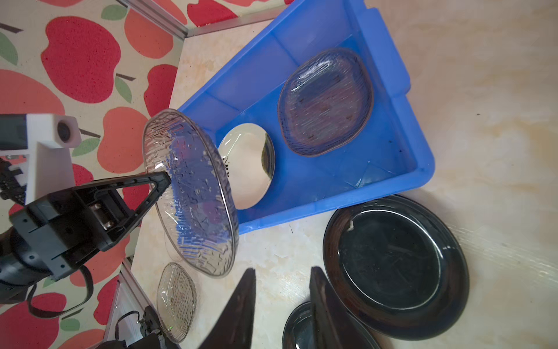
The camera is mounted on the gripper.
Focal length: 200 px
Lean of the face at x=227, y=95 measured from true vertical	2°
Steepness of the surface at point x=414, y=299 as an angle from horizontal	22°
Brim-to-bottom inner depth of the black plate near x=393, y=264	1.6 cm
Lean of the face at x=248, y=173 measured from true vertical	88°
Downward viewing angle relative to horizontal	56°
